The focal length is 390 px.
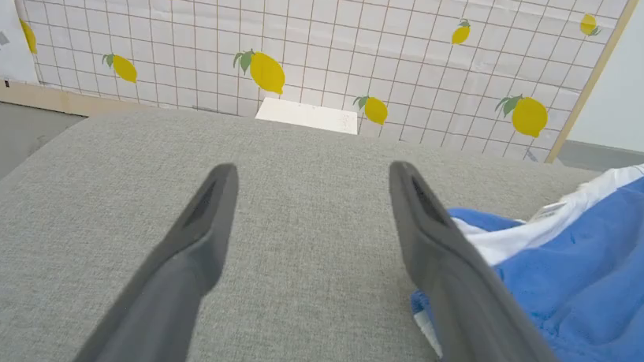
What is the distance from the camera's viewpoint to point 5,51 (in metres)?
0.864

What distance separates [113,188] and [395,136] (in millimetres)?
736

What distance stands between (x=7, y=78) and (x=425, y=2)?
1030mm

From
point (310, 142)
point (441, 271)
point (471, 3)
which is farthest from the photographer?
point (471, 3)

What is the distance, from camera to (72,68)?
88.6 cm

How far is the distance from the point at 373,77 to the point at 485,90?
0.799 feet

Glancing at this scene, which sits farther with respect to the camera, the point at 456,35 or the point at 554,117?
the point at 554,117

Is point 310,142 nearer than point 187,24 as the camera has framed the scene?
Yes

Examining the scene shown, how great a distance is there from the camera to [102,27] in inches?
32.17

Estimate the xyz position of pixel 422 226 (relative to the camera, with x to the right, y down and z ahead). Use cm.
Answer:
(2.6, 1.2, 10.6)

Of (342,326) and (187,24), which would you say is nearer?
(342,326)

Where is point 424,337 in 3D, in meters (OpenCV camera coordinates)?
(0.053, 0.081, 0.214)

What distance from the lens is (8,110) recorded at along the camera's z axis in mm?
969

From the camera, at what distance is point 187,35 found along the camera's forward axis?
0.819 meters

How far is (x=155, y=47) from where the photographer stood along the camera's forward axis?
0.840 m

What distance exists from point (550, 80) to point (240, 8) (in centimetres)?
67.2

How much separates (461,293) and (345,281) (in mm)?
147

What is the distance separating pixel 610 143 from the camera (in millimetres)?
1111

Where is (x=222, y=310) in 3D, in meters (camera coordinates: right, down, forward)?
(-0.053, 0.068, 0.209)

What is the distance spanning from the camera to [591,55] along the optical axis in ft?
2.601

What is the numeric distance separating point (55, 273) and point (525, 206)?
339 millimetres

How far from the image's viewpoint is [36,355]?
0.586 feet

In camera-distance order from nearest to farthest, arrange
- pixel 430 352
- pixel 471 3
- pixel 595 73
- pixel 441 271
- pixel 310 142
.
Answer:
pixel 441 271 → pixel 430 352 → pixel 310 142 → pixel 471 3 → pixel 595 73
